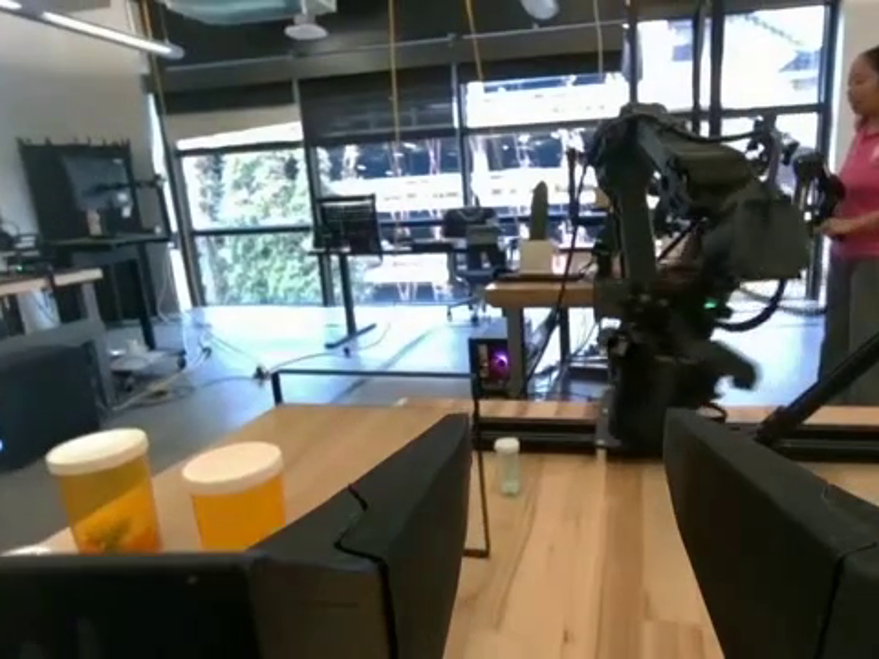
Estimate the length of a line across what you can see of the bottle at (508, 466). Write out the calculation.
Actual span ≈ 6.5 cm
Endpoints: (506, 438), (510, 494)
Span in pixels = √((510 − 506)² + (494 − 438)²) = 56 px
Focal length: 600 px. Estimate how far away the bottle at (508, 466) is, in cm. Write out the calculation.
Distance = focal length × actual span ÷ span in pixels = 600 × 6.5 ÷ 56 = 69.6 cm
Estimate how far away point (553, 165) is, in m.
3.974
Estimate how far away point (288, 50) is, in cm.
414.2
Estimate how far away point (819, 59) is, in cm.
361.7
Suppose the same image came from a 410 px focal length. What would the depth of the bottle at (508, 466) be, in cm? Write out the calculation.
Distance = focal length × actual span ÷ span in pixels = 410 × 6.5 ÷ 56 = 47.6 cm
